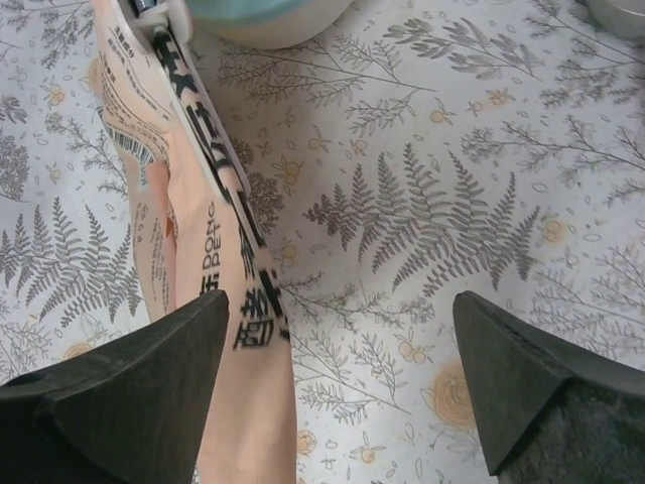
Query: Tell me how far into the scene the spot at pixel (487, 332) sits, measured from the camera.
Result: 11.3 cm
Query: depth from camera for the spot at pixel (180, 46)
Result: 15.5 cm
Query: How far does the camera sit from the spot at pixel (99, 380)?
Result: 7.6 cm
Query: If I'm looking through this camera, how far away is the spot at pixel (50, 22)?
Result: 38.0 cm
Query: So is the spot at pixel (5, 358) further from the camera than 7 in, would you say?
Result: yes
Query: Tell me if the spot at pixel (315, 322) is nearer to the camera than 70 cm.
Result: yes
